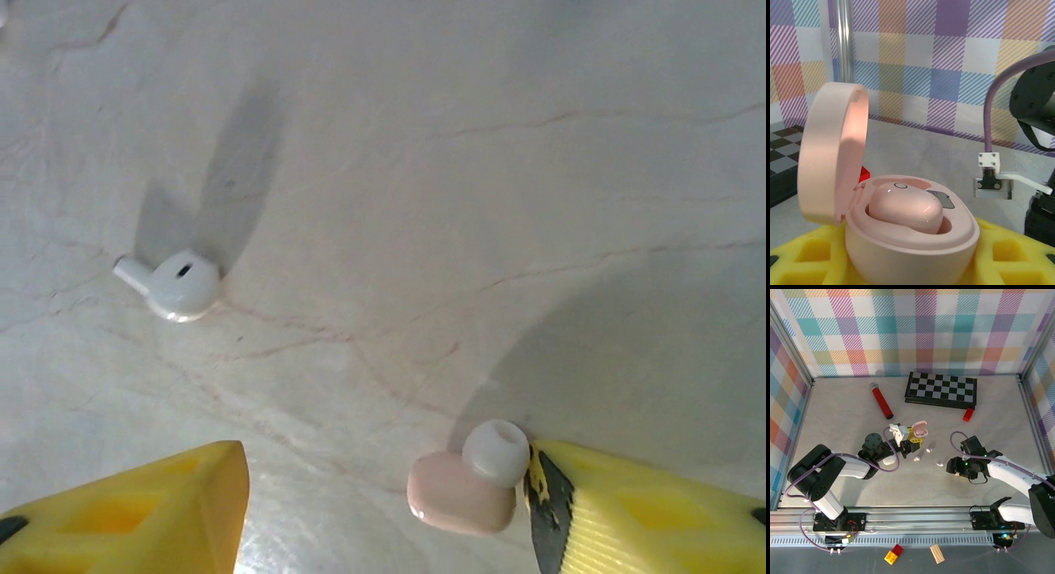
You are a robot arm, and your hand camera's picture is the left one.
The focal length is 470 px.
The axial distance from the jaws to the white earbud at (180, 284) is 2.8 centimeters.
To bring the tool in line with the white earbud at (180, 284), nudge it left.
